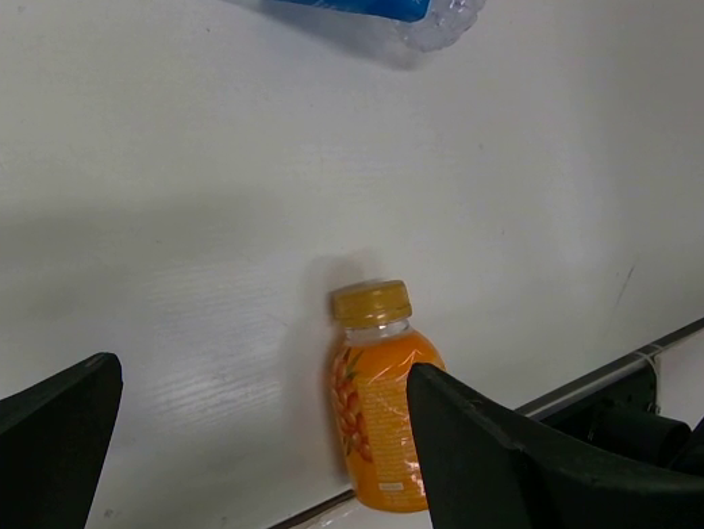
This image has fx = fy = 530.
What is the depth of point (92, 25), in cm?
21.6
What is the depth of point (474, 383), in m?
0.373
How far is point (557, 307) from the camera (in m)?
0.417
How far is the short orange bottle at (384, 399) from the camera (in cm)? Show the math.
Physical size ≈ 11.8 cm
Opposite edges: (381, 510), (389, 281)
Size in pixels = √((389 − 381)² + (510 − 281)²) = 229 px
Depth = focal length × physical size / size in pixels = 530 × 11.8 / 229 = 27.3 cm
